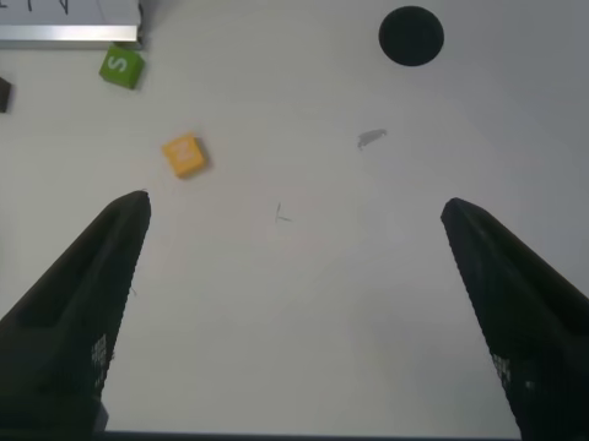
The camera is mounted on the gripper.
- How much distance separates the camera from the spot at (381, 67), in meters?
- Close to 0.370 meters.
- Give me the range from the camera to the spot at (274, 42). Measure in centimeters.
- The camera is 36.9 centimeters from the spot at (274, 42).
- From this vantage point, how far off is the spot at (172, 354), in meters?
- Roughly 0.333 meters from the viewpoint.
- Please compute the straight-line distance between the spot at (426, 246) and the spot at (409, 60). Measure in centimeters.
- Approximately 16.9 centimeters.
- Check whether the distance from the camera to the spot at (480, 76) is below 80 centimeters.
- yes
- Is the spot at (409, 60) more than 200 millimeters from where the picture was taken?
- yes
